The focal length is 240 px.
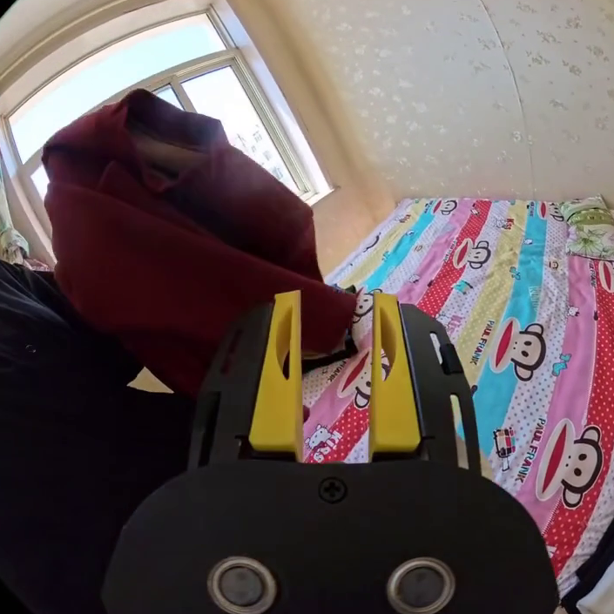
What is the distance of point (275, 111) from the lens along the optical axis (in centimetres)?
150.0

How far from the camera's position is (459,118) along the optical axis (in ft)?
3.145

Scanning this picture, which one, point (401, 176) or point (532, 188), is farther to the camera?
point (401, 176)

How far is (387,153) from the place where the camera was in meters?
1.504

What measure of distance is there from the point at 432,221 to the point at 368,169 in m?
0.763

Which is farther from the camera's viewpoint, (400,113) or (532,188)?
(400,113)

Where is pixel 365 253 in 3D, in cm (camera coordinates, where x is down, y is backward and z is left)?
(-32.3, -139.9, -34.6)

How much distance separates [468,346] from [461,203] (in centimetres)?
110.2

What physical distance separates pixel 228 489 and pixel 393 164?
1.957 metres

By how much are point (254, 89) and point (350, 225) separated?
1.374m

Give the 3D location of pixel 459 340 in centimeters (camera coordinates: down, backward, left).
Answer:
(11.9, -72.1, -51.6)

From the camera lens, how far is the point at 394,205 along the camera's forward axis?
5.927 ft

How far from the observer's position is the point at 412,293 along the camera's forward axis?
99.5cm

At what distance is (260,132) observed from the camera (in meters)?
1.656

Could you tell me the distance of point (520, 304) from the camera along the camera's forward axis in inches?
26.28

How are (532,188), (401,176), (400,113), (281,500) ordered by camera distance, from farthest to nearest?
(401,176)
(400,113)
(532,188)
(281,500)

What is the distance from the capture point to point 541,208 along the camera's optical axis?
86.9cm

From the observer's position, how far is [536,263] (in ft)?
2.386

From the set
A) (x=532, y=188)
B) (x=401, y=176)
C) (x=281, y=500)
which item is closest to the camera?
(x=281, y=500)

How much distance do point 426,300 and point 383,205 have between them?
129.3 centimetres

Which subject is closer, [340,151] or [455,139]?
[455,139]

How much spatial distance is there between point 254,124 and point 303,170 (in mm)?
568

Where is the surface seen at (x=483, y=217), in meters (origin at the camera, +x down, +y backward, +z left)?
(-0.510, -1.089, -0.993)
